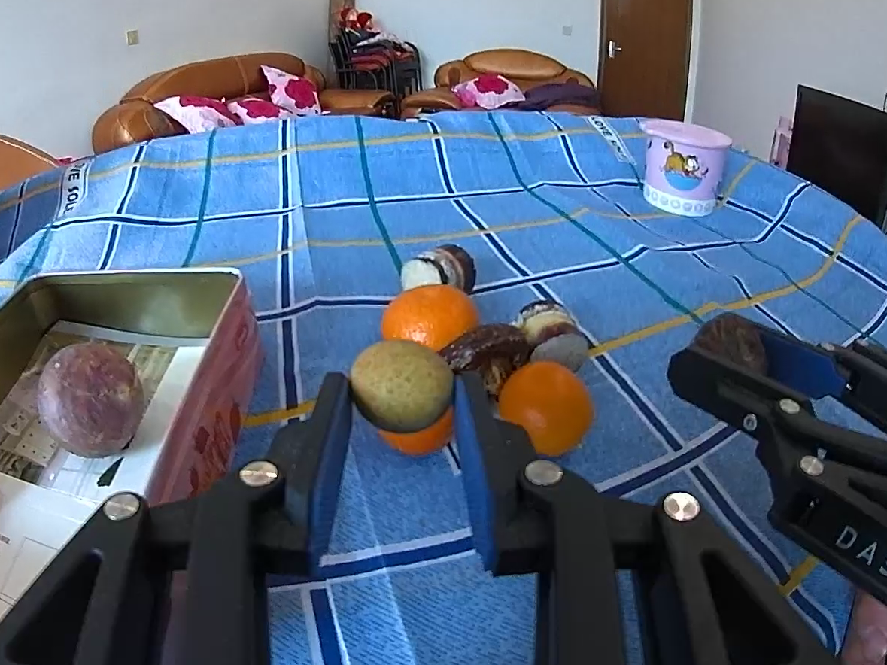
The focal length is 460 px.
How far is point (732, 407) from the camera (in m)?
0.11
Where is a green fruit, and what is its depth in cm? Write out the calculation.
Pixel: (402, 386)
Edge pixels: (401, 340), (401, 433)
Span in the image = 433 - 340 = 93 px
True span ≈ 2.4 cm
Depth = focal length · true span / span in the image = 460 · 2.4 / 93 = 11.9 cm
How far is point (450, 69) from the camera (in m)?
3.69
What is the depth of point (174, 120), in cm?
210.7
